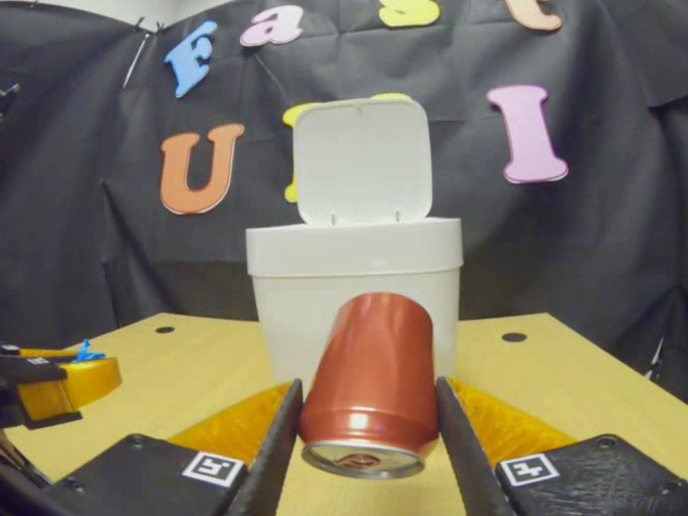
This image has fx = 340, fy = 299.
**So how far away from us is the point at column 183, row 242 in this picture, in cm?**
89.3 centimeters.

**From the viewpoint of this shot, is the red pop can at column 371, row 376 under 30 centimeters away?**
Yes.

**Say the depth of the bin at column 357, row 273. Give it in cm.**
26.1 centimeters.

